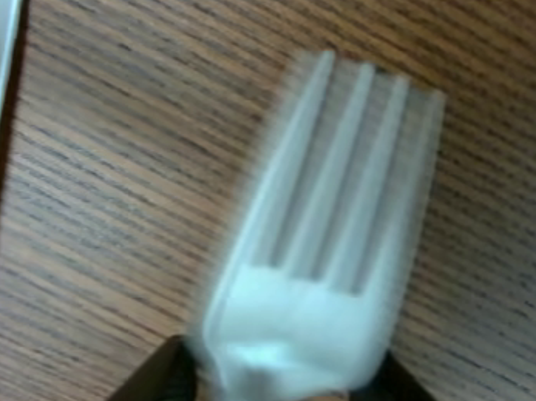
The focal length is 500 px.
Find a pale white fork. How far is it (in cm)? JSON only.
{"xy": [305, 295], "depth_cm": 9.1}
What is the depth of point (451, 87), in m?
0.078
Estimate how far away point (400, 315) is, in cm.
9.4
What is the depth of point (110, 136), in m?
0.087
